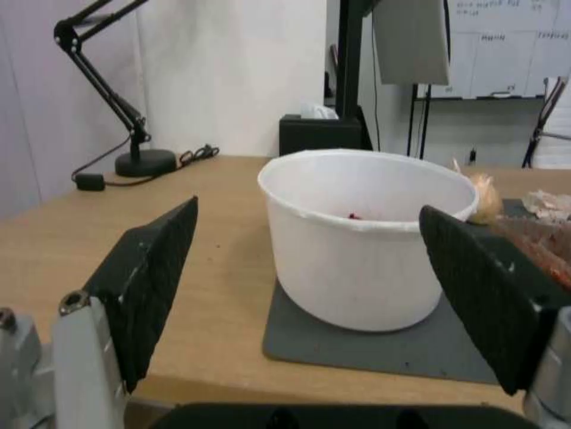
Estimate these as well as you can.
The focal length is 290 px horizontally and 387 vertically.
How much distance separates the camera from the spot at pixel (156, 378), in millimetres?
240 millimeters

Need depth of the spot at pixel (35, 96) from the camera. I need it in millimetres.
871 millimeters

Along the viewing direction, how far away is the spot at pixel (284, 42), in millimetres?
780 millimeters

